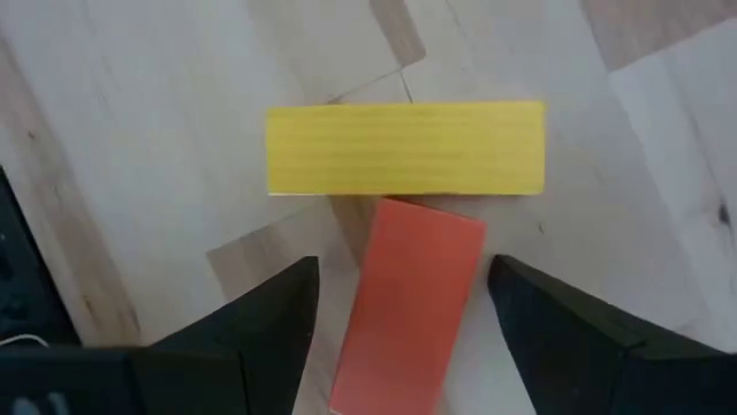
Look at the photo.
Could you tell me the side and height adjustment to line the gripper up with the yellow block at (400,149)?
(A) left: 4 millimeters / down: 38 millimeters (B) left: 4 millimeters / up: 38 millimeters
(B) left: 4 millimeters / up: 38 millimeters
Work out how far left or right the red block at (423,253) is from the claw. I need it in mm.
Right: 1 millimeter
